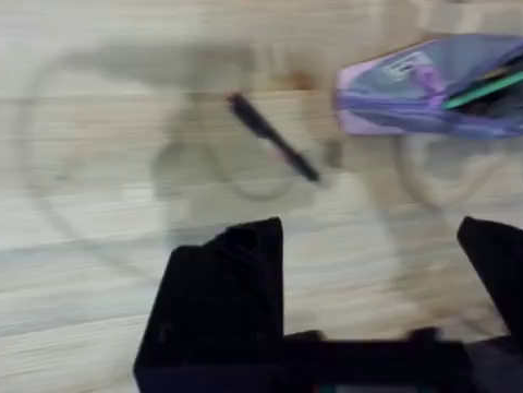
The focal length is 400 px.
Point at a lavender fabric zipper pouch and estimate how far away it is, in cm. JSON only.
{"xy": [397, 87], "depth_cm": 36.8}
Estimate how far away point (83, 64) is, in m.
0.354
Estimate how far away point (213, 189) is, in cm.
41.4
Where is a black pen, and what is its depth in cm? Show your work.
Location: (244, 110)
Opposite edges: (229, 95), (315, 181)
Apparent size = √((315 - 229)² + (181 - 95)²) = 122 px
Physical size ≈ 12.9 cm
Distance from the camera = focal length × physical size / apparent size = 400 × 12.9 / 122 = 42.3 cm
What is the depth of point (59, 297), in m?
0.397
